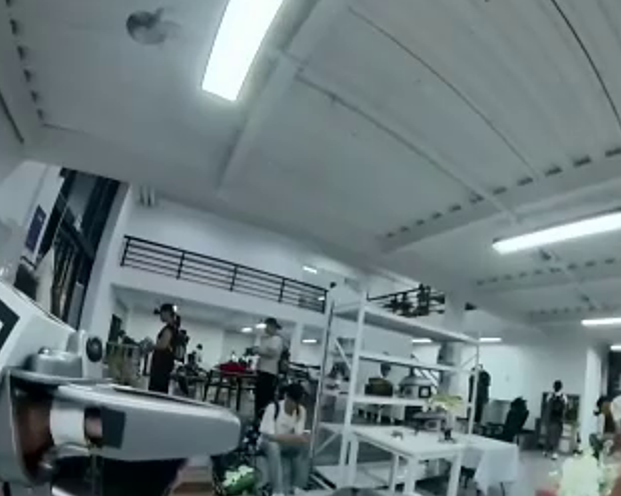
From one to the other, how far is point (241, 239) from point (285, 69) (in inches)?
271.78

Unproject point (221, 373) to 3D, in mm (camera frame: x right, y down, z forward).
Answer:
(-1377, 1783, 4186)

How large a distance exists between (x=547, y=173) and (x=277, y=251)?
696.4 centimetres

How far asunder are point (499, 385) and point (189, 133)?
6.987 m

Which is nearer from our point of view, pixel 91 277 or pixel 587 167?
pixel 587 167

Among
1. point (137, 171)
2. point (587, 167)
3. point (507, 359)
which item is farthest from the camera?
point (507, 359)

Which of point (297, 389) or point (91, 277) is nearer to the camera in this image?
point (297, 389)

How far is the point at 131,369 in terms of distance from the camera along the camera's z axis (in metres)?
5.287

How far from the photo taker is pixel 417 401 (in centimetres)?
275.5

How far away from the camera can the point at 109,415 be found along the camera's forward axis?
127 millimetres

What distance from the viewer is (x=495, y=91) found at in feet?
5.475

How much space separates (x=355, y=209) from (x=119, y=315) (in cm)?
834.2

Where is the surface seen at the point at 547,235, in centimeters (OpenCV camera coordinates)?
(197.7, -22.9, 214.9)

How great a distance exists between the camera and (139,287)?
7.350 meters

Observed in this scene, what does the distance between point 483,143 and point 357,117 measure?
36.82 inches

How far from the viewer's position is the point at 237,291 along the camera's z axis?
310.90 inches

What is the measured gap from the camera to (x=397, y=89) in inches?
75.09

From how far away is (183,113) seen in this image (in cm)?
239.5

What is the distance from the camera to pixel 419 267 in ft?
13.777

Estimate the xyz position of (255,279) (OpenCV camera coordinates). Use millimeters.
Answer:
(-1461, 786, 8057)

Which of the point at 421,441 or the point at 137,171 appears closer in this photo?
the point at 421,441

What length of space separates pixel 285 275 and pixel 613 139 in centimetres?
754.7

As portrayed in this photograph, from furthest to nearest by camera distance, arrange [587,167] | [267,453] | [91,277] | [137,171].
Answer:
[91,277] → [137,171] → [267,453] → [587,167]
